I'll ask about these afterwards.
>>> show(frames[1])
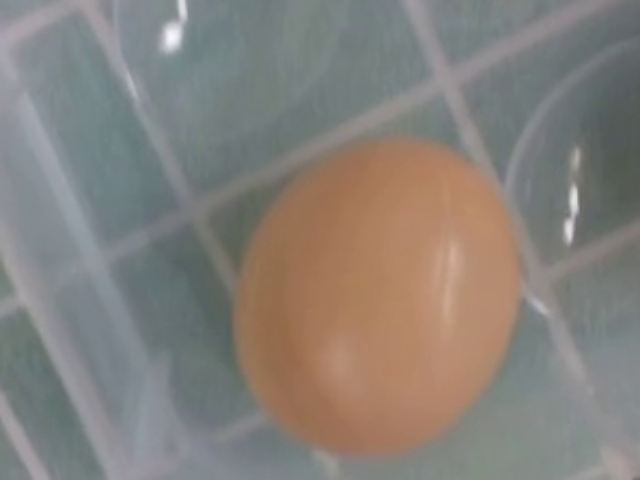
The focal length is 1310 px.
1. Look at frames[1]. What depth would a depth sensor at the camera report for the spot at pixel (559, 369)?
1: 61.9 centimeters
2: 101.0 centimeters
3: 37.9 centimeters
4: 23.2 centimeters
4
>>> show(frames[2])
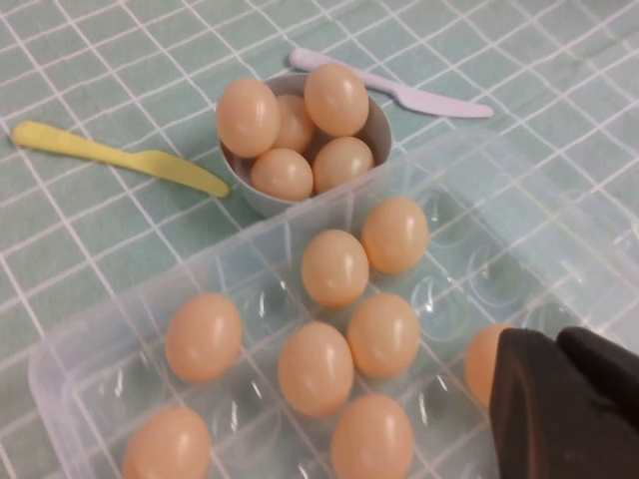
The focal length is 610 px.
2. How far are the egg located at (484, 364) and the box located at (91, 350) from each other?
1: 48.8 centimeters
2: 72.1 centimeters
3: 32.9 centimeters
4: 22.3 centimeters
4
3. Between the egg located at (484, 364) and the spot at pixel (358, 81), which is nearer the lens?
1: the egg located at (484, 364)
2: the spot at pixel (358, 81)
1
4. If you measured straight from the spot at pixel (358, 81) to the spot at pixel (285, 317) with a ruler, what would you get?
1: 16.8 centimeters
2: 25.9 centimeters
1
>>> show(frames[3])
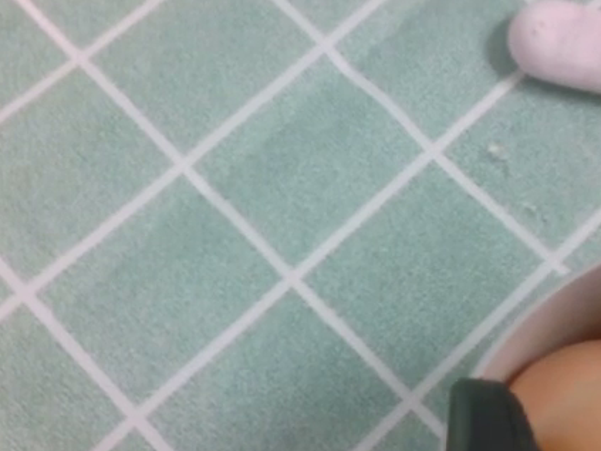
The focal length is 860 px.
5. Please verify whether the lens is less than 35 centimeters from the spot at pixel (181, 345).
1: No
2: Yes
2
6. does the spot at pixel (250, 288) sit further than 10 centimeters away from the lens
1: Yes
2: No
1
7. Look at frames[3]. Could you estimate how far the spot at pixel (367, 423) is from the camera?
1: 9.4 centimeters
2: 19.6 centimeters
2
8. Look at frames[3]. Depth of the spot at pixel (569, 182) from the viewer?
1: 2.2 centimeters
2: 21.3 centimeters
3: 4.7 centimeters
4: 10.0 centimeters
2
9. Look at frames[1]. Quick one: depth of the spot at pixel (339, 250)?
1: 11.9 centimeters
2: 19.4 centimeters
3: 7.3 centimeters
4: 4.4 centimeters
2
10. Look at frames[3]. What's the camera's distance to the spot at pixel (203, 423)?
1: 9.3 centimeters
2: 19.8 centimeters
2
